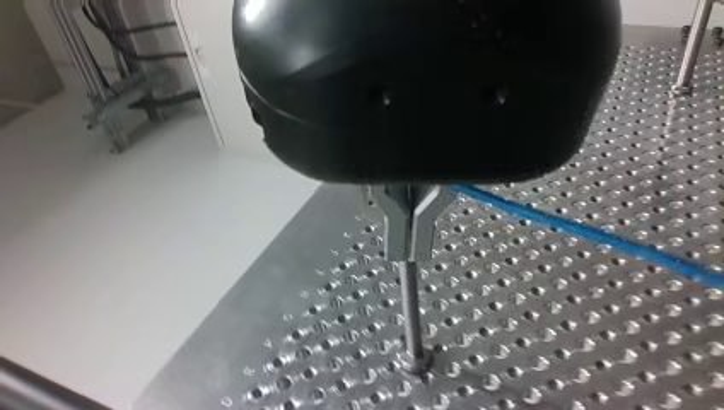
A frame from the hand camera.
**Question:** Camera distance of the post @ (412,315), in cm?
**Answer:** 25.8 centimeters.

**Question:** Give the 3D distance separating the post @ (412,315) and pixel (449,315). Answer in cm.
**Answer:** 5.5 centimeters.

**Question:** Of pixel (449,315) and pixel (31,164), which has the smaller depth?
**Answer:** Pixel (449,315).

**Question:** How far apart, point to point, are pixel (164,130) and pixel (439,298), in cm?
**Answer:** 196.8 centimeters.

